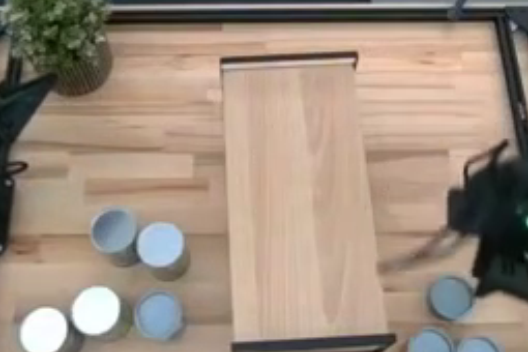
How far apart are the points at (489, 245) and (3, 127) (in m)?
0.60
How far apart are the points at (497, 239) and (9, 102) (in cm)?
58.0
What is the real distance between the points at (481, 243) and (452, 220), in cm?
10.2
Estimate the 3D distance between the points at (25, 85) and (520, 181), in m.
0.58
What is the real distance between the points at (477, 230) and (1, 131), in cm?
54.7
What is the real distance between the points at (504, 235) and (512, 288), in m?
0.07
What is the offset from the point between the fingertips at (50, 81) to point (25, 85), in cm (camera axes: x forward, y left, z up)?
2.6, 3.9, -0.4
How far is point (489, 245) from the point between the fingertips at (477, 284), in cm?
5.3
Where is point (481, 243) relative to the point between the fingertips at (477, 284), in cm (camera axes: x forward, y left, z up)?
-0.5, -0.4, 5.3
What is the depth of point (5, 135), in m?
0.75
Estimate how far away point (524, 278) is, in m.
0.71
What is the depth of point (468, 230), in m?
0.74
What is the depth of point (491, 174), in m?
0.68
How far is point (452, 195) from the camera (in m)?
0.78
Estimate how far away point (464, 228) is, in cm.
74.4
